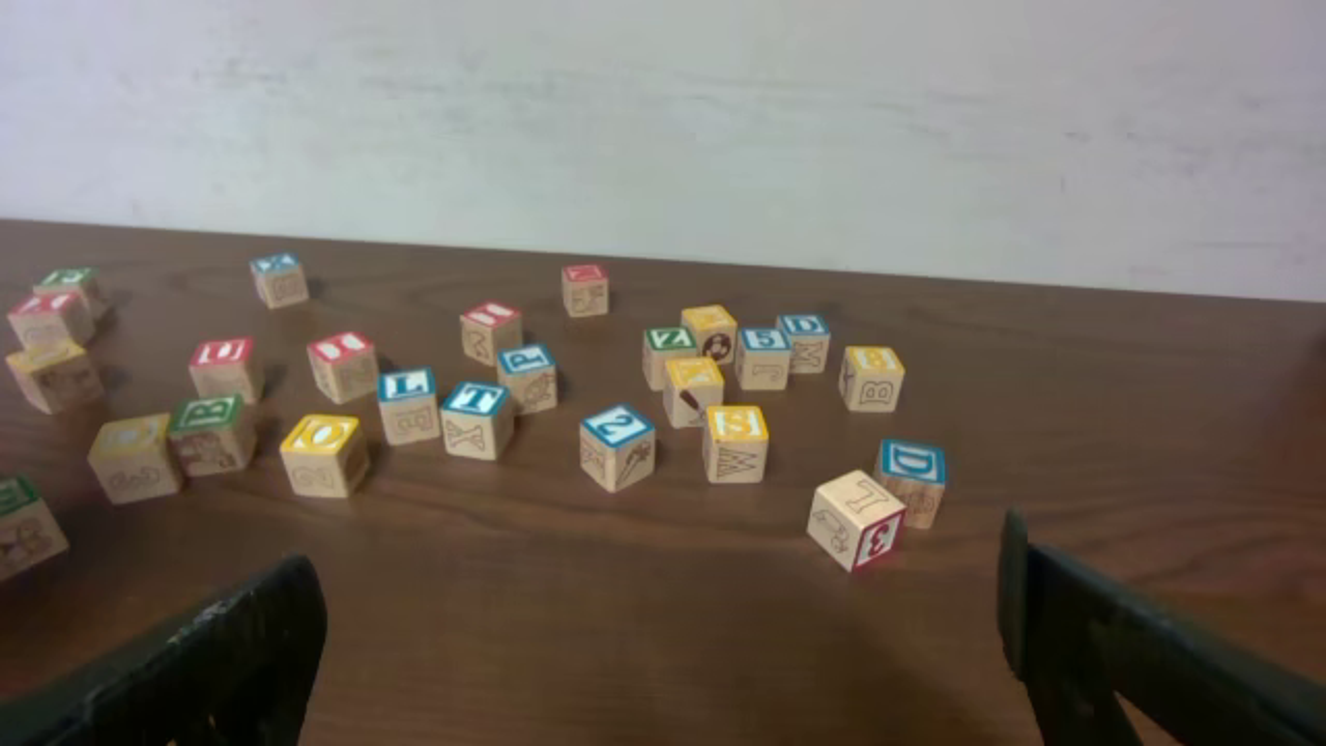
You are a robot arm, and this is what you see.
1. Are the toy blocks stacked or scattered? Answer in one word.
Scattered
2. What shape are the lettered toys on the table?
They are cubes.
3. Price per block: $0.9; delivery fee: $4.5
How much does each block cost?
Each block costs $0.9.
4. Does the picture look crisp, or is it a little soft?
It looks a little soft, with fine details slightly blurred.
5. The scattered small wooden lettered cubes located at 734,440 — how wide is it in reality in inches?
About 1.3 inches.
